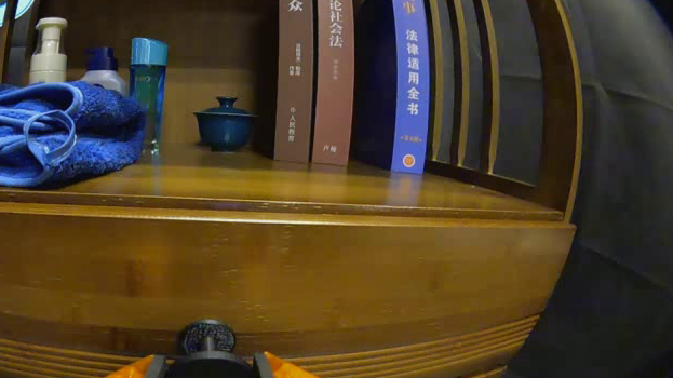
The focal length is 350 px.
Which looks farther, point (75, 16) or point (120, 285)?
point (75, 16)

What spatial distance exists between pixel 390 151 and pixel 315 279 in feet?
0.827

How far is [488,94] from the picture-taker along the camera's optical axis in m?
0.343

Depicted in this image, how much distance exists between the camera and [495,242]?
21.0 cm

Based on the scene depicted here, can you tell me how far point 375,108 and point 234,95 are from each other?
0.669 ft

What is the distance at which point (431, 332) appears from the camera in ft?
0.671

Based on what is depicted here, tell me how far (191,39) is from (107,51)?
155mm

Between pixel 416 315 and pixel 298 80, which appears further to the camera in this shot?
pixel 298 80

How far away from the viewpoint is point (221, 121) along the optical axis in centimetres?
37.0

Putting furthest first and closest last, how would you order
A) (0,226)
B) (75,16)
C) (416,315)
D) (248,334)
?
1. (75,16)
2. (416,315)
3. (248,334)
4. (0,226)

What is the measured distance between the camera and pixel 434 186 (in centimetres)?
30.6

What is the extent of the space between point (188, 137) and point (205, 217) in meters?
0.378

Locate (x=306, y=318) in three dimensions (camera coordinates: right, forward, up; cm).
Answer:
(-1.2, 16.8, -7.4)

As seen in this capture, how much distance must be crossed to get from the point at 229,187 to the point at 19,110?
13.6 cm

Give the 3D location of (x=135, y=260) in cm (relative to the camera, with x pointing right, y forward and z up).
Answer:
(-8.6, 13.2, -3.6)

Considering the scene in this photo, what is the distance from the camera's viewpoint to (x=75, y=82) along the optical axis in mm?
162

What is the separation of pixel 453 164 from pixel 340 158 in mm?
136

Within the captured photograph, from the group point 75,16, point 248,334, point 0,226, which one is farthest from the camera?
point 75,16

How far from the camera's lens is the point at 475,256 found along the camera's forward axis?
0.672ft

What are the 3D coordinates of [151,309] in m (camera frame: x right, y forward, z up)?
(-0.082, 0.138, -0.065)

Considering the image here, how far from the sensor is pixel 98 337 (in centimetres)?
12.9

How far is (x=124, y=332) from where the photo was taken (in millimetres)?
134
